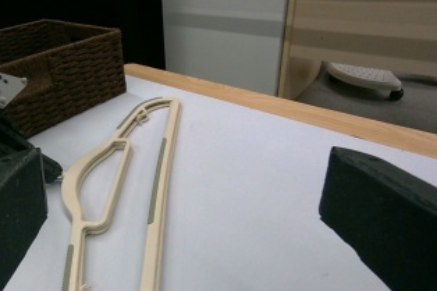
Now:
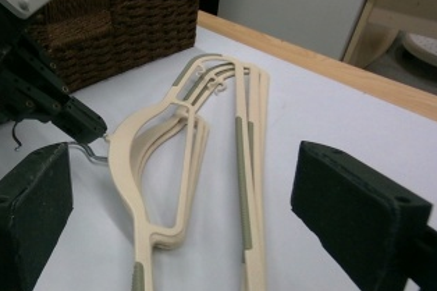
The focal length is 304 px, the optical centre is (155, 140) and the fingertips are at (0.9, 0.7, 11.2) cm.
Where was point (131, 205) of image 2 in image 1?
[71, 211]
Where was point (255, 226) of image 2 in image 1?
[159, 208]
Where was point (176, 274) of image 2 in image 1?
[102, 249]
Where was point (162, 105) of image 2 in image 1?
[106, 144]
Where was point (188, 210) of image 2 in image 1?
[113, 207]
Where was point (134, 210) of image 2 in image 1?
[73, 214]
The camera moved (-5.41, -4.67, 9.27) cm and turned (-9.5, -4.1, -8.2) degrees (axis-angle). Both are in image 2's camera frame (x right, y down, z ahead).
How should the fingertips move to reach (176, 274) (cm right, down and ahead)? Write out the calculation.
In image 1: (102, 249)
Lens distortion: small
Corrected for the turn = (102, 249) rotated by (9.5, 4.1, 8.2) degrees = (115, 188)
Shift in y = 188 - 274 = -86 px
Pixels from centre = 188 - 140 = 48 px
Depth = (focal length * move down - pixels from centre * move ahead) / shift = (304 * (-4.67) - 48 * 9.27) / (-86) = (-1419.68 - 444.96) / (-86) = -1864.64 / (-86) = 21.7 cm
Right of the camera = (x - centre x) * depth / focal length = (176 - 155) * 21.7 / 304 = 1.5 cm
Down from the camera = (y - centre y) * depth / focal length = (274 - 140) * 21.7 / 304 = 9.6 cm
From the fingertips = (right, down, depth) - fingertips = (1.5, 9.6, 21.7) - (0.9, 0.7, 11.2) = (0.6, 8.9, 10.5) cm
Between the fingers? no
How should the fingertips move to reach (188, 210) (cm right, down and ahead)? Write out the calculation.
In image 1: (113, 207)
Lens distortion: small
Corrected for the turn = (113, 207) rotated by (9.5, 4.1, 8.2) degrees = (130, 150)
Shift in y = 150 - 210 = -60 px
Pixels from centre = 150 - 140 = 10 px
Depth = (focal length * move down - pixels from centre * move ahead) / shift = (304 * (-4.67) - 10 * 9.27) / (-60) = (-1419.68 - 92.7) / (-60) = -1512.38 / (-60) = 25.2 cm
Right of the camera = (x - centre x) * depth / focal length = (188 - 155) * 25.2 / 304 = 2.7 cm
Down from the camera = (y - centre y) * depth / focal length = (210 - 140) * 25.2 / 304 = 5.8 cm
From the fingertips = (right, down, depth) - fingertips = (2.7, 5.8, 25.2) - (0.9, 0.7, 11.2) = (1.8, 5.1, 14.0) cm
Between the fingers? no
